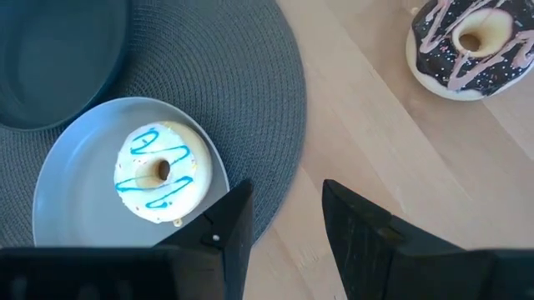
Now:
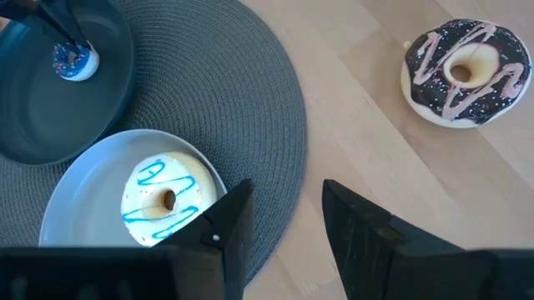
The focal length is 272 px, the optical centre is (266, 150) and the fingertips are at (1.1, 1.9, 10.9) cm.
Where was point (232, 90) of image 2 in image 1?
[229, 59]
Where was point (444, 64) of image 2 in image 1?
[453, 31]
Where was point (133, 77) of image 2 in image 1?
[125, 45]
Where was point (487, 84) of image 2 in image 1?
[498, 53]
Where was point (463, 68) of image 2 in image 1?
[473, 36]
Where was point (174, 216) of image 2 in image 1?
[169, 185]
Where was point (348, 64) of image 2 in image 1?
[351, 33]
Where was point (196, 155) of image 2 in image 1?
[191, 124]
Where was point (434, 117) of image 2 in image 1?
[439, 89]
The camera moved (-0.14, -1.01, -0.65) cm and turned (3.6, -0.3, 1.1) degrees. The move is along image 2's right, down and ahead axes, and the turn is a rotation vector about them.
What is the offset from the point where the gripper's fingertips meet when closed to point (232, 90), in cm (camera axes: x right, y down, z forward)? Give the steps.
In image 1: (229, 59)
Lens distortion: small
With the camera's turn undone = (229, 59) rotated by (-3.6, 0.3, -1.1) degrees = (230, 78)
Parallax in y = 78 - 90 = -12 px
Pixels from centre = 78 - 150 = -72 px
Depth = (focal length * move down - pixels from centre * move ahead) / parallax = (272 * (-1.01) - (-72) * (-0.65)) / (-12) = (-274.72 - 46.8) / (-12) = -321.52 / (-12) = 26.8 cm
Right of the camera = (x - centre x) * depth / focal length = (232 - 266) * 26.8 / 272 = -3.4 cm
Down from the camera = (y - centre y) * depth / focal length = (90 - 150) * 26.8 / 272 = -5.9 cm
From the fingertips = (right, down, depth) - fingertips = (-3.4, -5.9, 26.8) - (1.1, 1.9, 10.9) = (-4.5, -7.8, 15.9) cm
Would the fingertips close on that exact spot? no
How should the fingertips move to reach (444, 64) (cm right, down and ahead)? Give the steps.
In image 1: (453, 31)
Lens distortion: small
With the camera's turn undone = (453, 31) rotated by (-3.6, 0.3, -1.1) degrees = (448, 47)
Parallax in y = 47 - 64 = -17 px
Pixels from centre = 47 - 150 = -103 px
Depth = (focal length * move down - pixels from centre * move ahead) / parallax = (272 * (-1.01) - (-103) * (-0.65)) / (-17) = (-274.72 - 66.95) / (-17) = -341.67 / (-17) = 20.1 cm
Right of the camera: about 13.3 cm
Down from the camera: about -6.4 cm
From the fingertips = (right, down, depth) - fingertips = (13.3, -6.4, 20.1) - (1.1, 1.9, 10.9) = (12.2, -8.3, 9.2) cm
Would the fingertips close on that exact spot? no
